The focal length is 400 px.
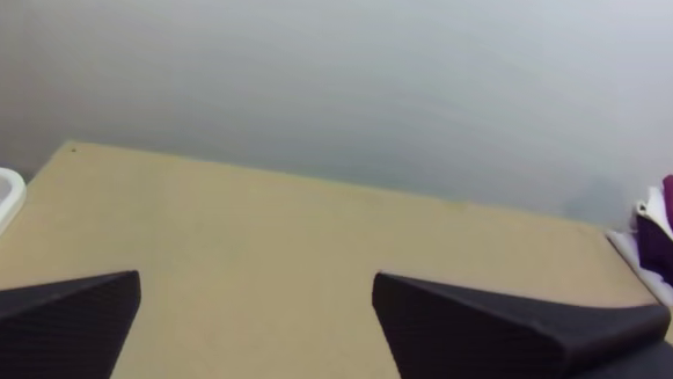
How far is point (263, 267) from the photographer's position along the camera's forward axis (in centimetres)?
39.3

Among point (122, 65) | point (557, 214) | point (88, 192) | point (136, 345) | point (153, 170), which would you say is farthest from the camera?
point (557, 214)

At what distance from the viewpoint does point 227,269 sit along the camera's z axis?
0.374 meters

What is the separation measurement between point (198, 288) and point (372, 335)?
0.547 ft

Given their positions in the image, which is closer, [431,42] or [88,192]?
[88,192]

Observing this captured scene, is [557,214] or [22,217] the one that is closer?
[22,217]

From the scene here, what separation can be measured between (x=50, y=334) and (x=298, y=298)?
0.324 metres

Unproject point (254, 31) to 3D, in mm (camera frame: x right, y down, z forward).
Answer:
(-119, -242, 571)

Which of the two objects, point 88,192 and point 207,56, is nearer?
point 88,192

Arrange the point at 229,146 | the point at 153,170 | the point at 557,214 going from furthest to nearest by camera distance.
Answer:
1. the point at 557,214
2. the point at 229,146
3. the point at 153,170

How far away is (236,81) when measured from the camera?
608 mm

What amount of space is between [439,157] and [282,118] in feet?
0.980

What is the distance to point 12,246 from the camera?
295 millimetres

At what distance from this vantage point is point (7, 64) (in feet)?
1.690

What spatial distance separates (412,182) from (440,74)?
208 mm

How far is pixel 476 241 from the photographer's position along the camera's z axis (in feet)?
1.784

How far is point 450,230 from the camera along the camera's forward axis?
1.799ft

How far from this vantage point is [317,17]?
574mm

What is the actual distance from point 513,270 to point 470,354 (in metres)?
0.494

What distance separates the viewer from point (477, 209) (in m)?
0.626

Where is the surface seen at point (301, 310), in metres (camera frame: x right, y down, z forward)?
(-0.029, 0.111, 0.358)

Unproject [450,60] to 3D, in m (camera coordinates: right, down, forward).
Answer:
(0.199, -0.213, 0.636)

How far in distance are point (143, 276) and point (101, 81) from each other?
413mm
